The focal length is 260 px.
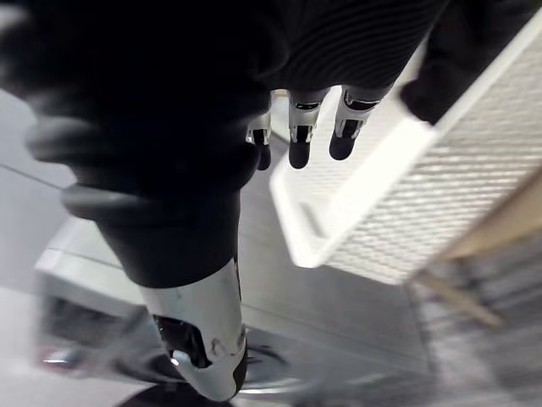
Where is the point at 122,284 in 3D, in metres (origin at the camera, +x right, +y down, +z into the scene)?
(-0.190, 0.094, 0.344)

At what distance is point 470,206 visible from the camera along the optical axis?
28.8 centimetres

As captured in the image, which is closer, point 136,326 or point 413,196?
point 413,196

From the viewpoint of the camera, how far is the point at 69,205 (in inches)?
2.37

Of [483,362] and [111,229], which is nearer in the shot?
[111,229]

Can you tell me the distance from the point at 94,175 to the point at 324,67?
0.220 feet

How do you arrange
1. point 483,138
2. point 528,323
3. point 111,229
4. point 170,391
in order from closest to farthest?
point 111,229 < point 483,138 < point 528,323 < point 170,391

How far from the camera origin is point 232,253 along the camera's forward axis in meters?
0.078

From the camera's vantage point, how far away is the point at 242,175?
0.064 metres

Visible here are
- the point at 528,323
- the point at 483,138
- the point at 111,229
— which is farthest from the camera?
the point at 528,323

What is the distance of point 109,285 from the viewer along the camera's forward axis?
33.5cm

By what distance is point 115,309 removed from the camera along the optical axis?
0.328 m

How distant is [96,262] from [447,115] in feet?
1.395

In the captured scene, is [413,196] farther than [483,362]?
No

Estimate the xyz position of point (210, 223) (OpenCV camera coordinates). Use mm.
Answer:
(-14, 2, 64)

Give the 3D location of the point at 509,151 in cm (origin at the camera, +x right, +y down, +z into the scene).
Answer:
(24.4, -6.3, 25.5)

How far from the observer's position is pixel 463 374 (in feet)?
1.729

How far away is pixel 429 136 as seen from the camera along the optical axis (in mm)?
231

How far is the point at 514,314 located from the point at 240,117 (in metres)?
0.696

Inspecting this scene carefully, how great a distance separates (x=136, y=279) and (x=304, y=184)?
1.400 ft

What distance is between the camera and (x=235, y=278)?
8.5cm

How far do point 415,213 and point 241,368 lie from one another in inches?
10.22

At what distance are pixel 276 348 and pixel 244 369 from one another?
0.434m
